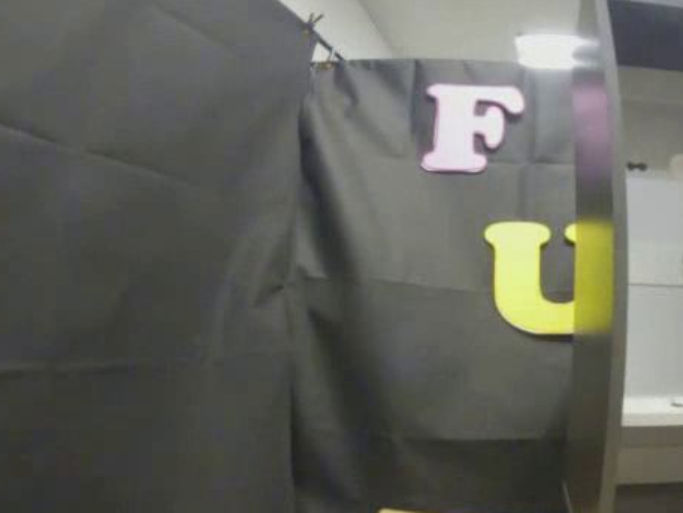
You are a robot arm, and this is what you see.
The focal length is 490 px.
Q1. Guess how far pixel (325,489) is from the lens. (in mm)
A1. 1164 mm

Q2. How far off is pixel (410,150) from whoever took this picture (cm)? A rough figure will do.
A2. 140 cm

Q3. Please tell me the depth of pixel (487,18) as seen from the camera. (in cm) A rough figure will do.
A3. 292 cm

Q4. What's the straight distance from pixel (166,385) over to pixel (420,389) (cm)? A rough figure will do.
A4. 63 cm

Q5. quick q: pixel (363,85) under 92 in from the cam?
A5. yes

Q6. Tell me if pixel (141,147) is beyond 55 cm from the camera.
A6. yes

